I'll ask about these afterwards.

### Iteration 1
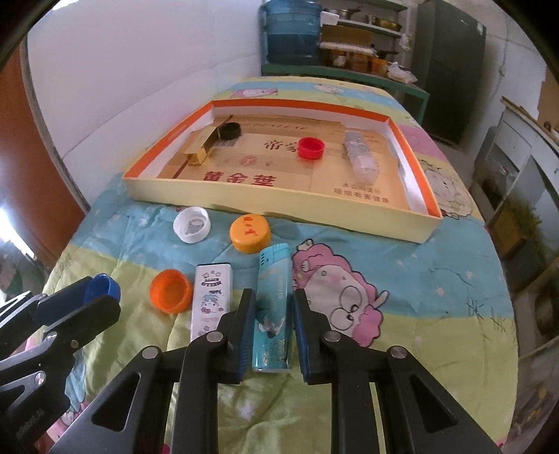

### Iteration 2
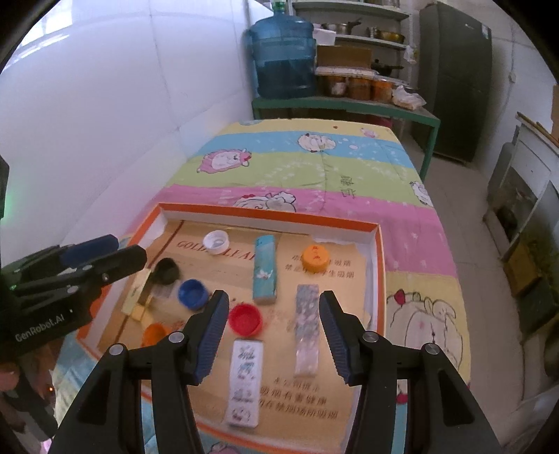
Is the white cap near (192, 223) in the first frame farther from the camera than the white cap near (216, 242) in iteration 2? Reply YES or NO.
NO
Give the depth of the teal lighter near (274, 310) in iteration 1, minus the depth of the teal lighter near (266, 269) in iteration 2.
-3.7 inches
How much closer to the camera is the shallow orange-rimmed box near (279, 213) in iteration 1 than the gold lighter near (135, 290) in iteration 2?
1.1 inches
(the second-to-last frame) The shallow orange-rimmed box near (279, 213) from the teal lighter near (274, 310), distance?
3.1 inches
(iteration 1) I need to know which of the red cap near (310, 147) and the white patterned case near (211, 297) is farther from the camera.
The red cap
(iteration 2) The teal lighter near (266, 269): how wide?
0.9 inches
